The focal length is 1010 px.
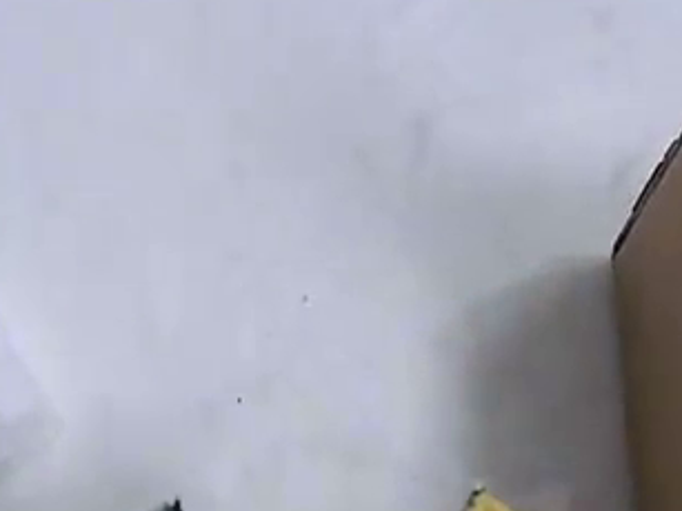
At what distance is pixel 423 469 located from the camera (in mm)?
197

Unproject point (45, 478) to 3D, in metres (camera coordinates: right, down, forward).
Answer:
(-0.056, 0.043, 0.186)

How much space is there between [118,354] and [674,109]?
0.133 metres

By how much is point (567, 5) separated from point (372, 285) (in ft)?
0.270

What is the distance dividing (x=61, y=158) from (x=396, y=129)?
0.237ft

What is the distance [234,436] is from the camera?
0.637 ft

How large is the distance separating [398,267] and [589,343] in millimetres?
42

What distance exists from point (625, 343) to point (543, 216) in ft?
0.103

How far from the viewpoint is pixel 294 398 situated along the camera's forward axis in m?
0.198

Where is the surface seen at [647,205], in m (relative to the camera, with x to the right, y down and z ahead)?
(0.058, -0.009, 0.202)

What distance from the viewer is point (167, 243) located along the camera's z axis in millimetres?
207

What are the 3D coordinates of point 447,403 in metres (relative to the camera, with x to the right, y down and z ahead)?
(0.021, 0.029, 0.202)

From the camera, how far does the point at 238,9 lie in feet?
0.754

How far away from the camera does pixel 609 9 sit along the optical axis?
24.2cm

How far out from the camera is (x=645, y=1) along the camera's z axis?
24.4cm

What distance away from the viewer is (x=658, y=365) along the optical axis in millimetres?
191

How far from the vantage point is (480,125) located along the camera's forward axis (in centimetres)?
22.7

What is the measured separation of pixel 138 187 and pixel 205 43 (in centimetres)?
3.8
